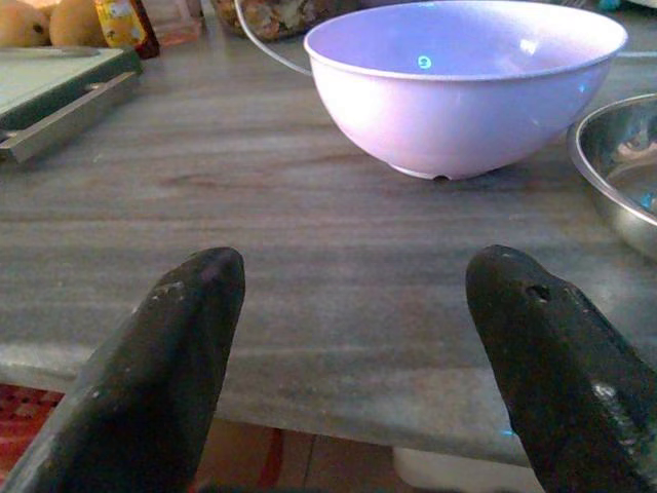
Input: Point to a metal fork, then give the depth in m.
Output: I can't find the metal fork in this picture.
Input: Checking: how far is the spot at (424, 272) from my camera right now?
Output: 0.161 m
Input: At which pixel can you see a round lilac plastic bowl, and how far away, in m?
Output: (462, 86), 0.143 m
